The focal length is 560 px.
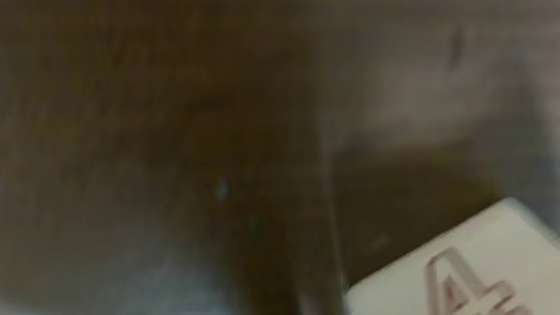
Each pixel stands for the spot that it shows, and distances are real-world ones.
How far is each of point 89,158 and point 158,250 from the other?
17 mm

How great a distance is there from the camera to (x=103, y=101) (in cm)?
6.9

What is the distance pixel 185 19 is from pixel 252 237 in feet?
0.108

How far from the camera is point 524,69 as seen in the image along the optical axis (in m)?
0.079

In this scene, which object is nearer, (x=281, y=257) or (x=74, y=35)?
(x=74, y=35)

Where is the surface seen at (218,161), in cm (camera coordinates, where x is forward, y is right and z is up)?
(7.6, -0.8, -0.1)

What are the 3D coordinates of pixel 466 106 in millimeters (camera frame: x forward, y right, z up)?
(80, 27, 7)

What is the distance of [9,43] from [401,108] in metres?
0.049

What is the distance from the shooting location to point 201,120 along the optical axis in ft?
0.239

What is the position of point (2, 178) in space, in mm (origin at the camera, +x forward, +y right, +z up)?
(71, -34, -3)

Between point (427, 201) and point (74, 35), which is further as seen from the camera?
point (427, 201)

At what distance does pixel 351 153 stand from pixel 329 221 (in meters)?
0.012

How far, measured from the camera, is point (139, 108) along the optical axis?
0.070 m

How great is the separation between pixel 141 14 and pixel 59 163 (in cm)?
2.2

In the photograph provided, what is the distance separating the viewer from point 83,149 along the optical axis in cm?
7.2

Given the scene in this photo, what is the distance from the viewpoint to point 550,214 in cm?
9.3

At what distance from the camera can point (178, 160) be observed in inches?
2.94

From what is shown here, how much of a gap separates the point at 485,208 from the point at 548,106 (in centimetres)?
1.9

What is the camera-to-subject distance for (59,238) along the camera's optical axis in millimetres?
77

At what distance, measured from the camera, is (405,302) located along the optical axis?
0.081 meters
